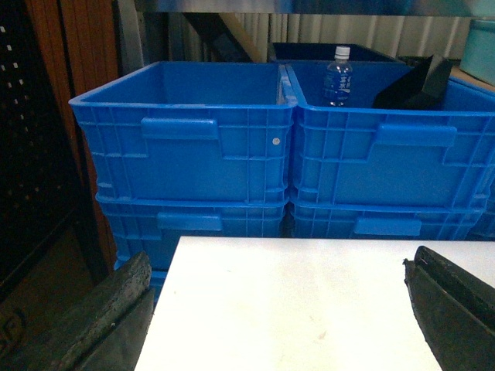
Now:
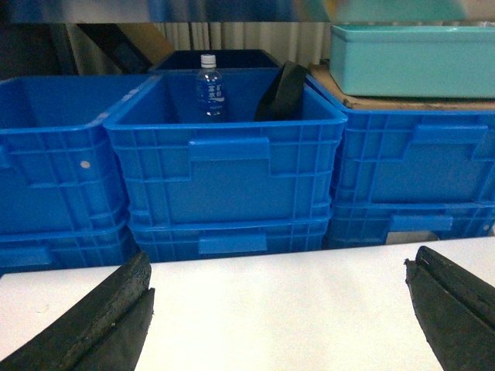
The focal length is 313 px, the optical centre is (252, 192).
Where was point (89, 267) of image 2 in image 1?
[248, 237]
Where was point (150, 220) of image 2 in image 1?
[317, 198]
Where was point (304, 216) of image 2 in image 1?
[461, 205]
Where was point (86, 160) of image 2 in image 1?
[278, 137]
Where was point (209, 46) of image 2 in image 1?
[286, 39]
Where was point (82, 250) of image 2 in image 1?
[248, 220]
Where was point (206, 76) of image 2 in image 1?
[338, 67]
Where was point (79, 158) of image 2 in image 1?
[272, 135]
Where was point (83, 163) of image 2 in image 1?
[274, 140]
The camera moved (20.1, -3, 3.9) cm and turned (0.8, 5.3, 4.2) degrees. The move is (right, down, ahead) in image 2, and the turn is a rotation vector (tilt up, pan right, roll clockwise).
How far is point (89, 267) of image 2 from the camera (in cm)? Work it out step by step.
Match in image 1: (248, 237)
Lens distortion: small
With the camera's turn undone = (248, 237) rotated by (-0.8, -5.3, -4.2) degrees = (222, 243)
Parallax in x = 222 - 89 = 133 px
Pixels from centre = 222 - 252 = -30 px
Depth = (focal length * move right - pixels from centre * move ahead) / parallax = (313 * 20.1 - (-30) * 3.9) / 133 = (6291.3 - (-117)) / 133 = 6408.3 / 133 = 48.2 cm
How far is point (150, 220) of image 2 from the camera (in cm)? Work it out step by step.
Match in image 1: (317, 198)
Lens distortion: small
With the camera's turn undone = (317, 198) rotated by (-0.8, -5.3, -4.2) degrees = (288, 199)
Parallax in x = 288 - 150 = 138 px
Pixels from centre = 288 - 252 = 36 px
Depth = (focal length * move right - pixels from centre * move ahead) / parallax = (313 * 20.1 - 36 * 3.9) / 138 = (6291.3 - 140.4) / 138 = 6150.9 / 138 = 44.6 cm
